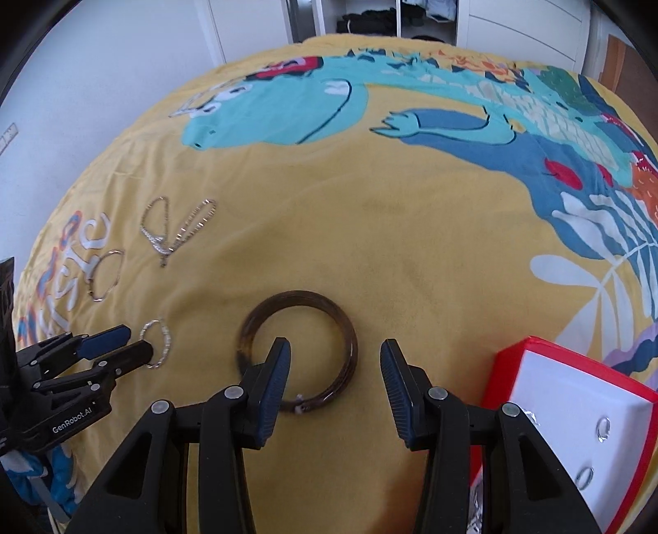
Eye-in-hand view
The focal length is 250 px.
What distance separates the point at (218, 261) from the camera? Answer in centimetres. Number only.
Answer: 18.2
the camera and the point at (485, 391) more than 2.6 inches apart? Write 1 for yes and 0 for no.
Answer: 1
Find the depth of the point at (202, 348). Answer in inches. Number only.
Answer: 6.0
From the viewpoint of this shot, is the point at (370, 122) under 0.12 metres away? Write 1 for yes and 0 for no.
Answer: 0
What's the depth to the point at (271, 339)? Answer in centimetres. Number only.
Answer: 15.2
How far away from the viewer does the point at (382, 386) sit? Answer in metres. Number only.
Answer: 0.131
